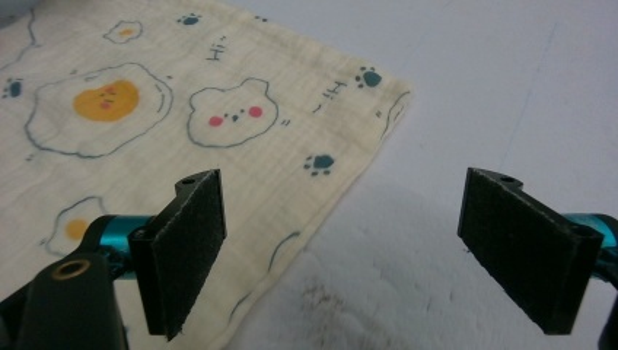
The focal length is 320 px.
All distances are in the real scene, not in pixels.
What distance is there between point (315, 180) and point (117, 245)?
98mm

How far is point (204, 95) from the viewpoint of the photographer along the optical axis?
19.3 centimetres

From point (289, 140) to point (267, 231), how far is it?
0.05 m

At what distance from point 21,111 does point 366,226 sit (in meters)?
0.22

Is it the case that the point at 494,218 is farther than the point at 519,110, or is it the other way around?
the point at 519,110

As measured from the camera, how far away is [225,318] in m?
0.12

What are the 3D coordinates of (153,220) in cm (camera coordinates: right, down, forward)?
(-3.5, 1.0, 7.0)

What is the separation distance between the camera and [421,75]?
7.57 inches

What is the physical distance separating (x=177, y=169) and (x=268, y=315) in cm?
8.8

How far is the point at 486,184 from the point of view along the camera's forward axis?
0.286 feet

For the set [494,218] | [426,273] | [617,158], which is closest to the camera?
[494,218]

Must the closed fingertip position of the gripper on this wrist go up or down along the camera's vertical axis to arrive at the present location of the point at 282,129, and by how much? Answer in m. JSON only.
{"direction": "up", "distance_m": 0.032}

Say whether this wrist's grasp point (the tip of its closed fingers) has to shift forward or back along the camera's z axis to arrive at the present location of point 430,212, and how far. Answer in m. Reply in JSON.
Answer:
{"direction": "forward", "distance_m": 0.032}

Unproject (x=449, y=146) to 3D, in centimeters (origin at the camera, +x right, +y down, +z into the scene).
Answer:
(7.3, -1.4, 16.3)

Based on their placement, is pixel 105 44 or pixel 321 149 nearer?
pixel 321 149

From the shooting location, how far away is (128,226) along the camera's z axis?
7.4 centimetres

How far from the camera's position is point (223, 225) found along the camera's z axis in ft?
0.34

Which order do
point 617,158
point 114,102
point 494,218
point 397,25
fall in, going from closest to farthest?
point 494,218, point 617,158, point 114,102, point 397,25

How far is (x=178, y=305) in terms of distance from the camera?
7.2 cm

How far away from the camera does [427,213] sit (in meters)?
0.14

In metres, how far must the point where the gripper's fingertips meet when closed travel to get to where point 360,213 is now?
0.04

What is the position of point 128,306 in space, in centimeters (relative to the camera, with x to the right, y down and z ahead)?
(-7.3, 5.4, 12.8)

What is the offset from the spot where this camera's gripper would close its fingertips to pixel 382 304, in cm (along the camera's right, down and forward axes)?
(2.0, 4.4, 1.2)

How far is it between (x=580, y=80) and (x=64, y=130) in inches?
11.91

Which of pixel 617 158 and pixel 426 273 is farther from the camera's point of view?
pixel 617 158

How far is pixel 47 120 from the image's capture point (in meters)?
0.19

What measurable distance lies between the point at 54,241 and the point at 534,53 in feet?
0.94
